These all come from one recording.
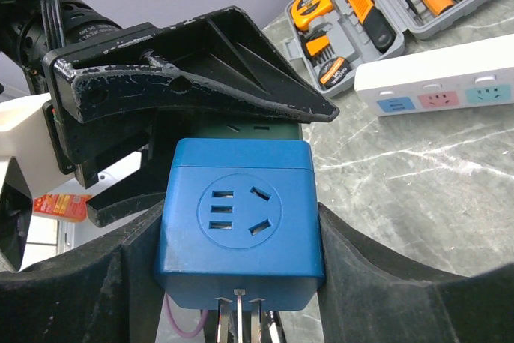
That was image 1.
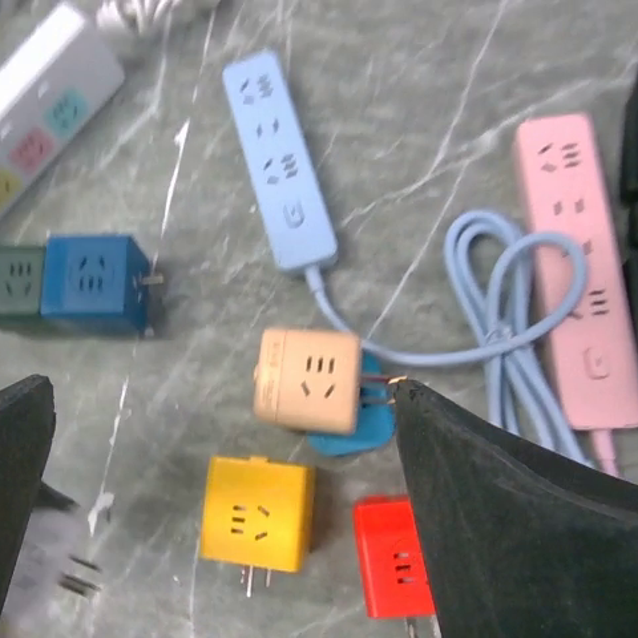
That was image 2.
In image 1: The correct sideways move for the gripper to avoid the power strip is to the left.
